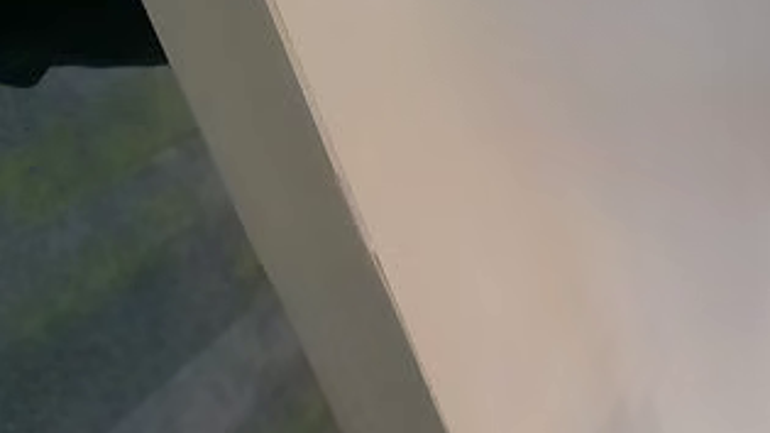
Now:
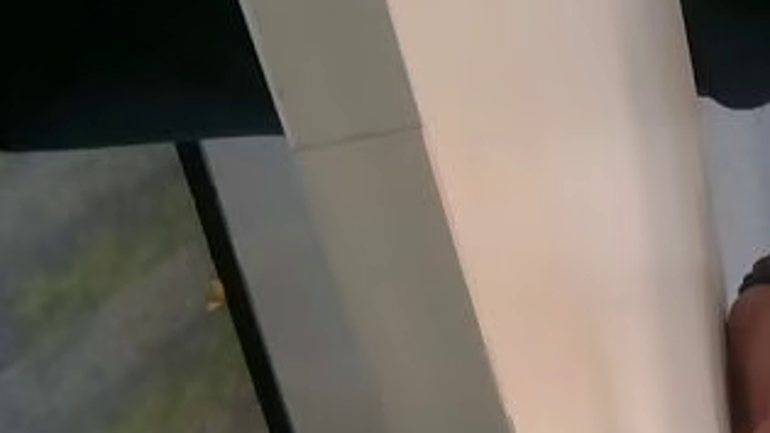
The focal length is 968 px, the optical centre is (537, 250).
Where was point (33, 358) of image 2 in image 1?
[253, 315]
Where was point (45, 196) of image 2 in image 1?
hidden
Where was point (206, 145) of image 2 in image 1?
hidden
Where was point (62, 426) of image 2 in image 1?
[283, 378]
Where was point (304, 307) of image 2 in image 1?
hidden
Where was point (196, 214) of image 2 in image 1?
hidden
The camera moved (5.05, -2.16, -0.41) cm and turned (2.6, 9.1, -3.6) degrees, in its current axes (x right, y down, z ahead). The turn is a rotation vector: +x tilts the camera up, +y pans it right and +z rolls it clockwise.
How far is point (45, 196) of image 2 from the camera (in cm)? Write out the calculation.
Same point in image 1: hidden, so can't triangulate
Depth ~ 119.7 cm
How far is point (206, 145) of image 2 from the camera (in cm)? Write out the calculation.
Same point in image 1: hidden, so can't triangulate
Depth ~ 149.9 cm
